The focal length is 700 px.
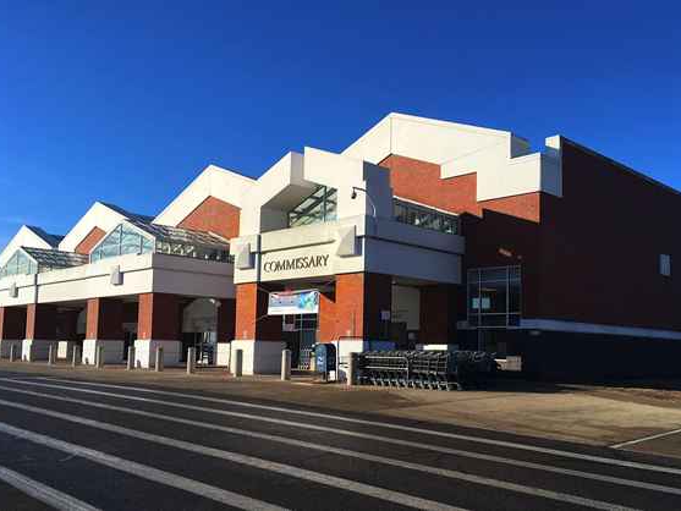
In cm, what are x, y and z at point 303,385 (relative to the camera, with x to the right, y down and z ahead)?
(-133, 471, 2551)

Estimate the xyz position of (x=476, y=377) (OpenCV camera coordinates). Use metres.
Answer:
(4.70, 4.21, 24.43)

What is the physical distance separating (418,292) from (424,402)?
1653 cm

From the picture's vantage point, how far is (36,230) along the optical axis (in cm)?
7001

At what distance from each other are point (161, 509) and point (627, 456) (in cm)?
820

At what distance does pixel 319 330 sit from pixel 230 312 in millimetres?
8759

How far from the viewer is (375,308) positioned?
96.7 ft

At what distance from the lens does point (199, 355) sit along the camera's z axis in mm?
46086

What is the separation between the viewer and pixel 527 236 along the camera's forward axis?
1247 inches

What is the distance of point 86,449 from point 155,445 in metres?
1.05

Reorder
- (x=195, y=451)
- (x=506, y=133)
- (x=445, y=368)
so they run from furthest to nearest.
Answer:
(x=506, y=133), (x=445, y=368), (x=195, y=451)

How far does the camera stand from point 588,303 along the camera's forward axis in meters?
34.1

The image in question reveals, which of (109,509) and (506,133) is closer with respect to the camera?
(109,509)

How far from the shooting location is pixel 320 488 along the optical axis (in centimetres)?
819

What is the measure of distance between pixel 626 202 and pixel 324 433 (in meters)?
29.8

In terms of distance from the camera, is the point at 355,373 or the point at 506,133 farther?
the point at 506,133

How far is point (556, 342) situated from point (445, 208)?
28.1 feet

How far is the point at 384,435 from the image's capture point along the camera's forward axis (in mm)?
13077

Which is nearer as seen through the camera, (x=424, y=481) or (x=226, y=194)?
(x=424, y=481)

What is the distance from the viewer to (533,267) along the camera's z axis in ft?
103

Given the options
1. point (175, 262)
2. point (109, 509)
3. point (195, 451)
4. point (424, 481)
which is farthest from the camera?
point (175, 262)

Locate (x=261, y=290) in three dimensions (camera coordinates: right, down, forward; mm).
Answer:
(-3968, 1739, 35158)

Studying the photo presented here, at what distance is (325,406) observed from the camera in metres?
18.9
